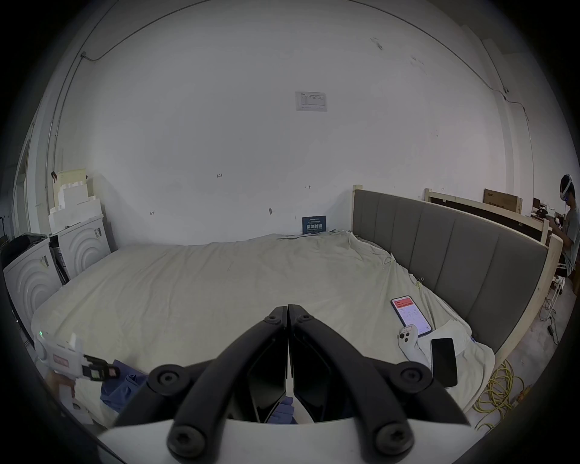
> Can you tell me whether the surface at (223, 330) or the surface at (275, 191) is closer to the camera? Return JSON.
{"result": "surface at (223, 330)"}
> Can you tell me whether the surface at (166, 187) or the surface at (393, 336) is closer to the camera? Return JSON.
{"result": "surface at (393, 336)"}
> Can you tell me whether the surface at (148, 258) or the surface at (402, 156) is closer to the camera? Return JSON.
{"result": "surface at (148, 258)"}
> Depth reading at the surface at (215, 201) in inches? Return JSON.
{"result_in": 44.5}
